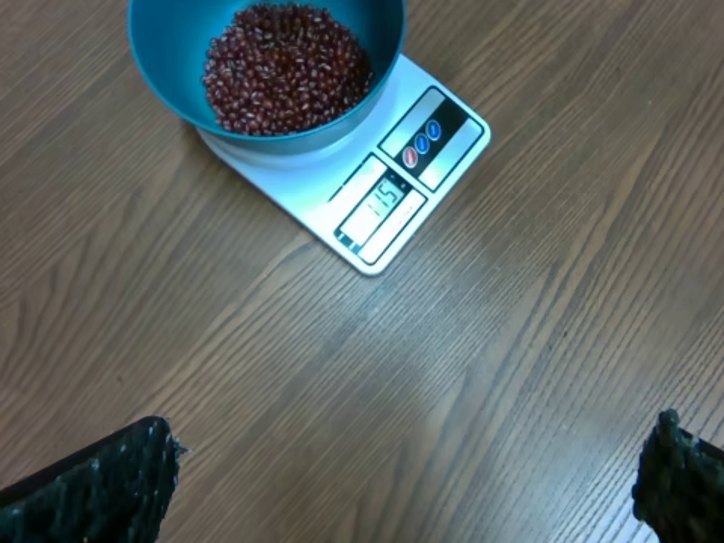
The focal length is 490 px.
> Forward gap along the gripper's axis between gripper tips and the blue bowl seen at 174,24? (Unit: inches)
11.2 inches
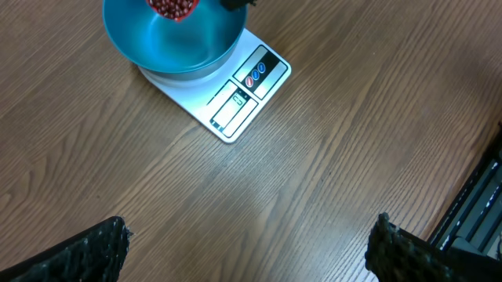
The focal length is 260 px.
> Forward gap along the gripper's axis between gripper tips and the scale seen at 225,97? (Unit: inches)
11.1 inches
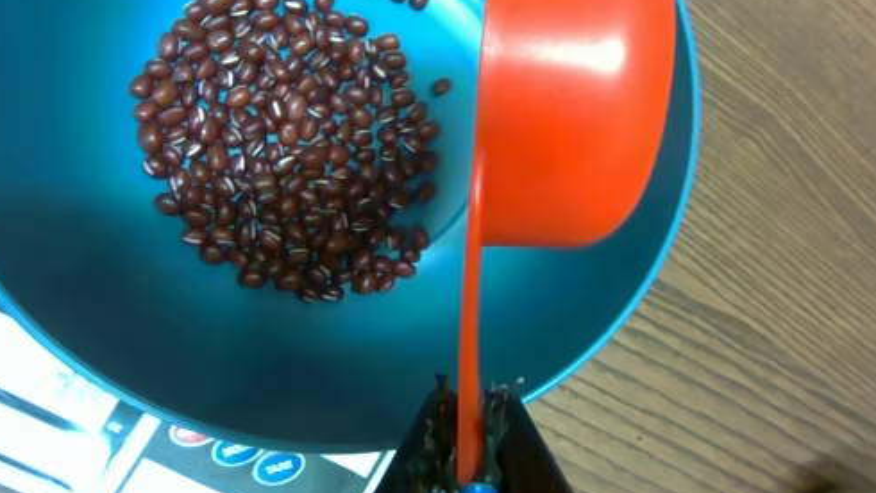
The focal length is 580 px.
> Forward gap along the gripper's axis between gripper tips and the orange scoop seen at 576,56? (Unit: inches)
0.6 inches
